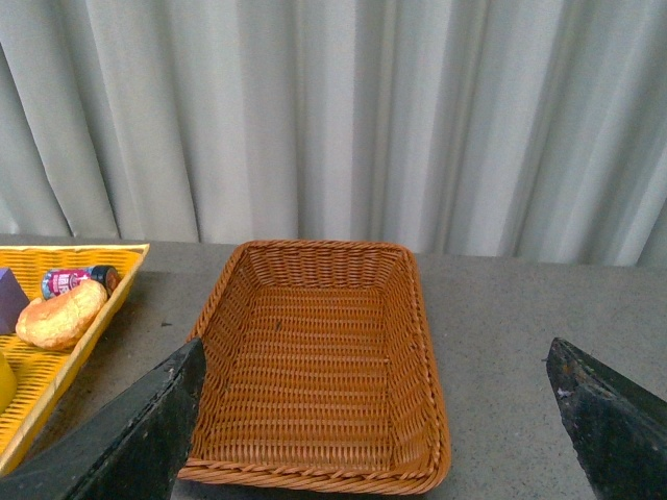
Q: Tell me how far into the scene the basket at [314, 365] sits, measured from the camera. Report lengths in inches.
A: 18.0 in
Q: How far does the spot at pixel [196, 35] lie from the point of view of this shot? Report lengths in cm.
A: 56.5 cm
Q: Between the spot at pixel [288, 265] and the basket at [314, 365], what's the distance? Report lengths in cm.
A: 17.5 cm
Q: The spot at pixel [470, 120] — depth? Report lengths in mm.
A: 627 mm
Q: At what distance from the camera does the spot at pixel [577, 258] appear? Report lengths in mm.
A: 693 mm
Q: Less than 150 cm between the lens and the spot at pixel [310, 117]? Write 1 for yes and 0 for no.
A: 1
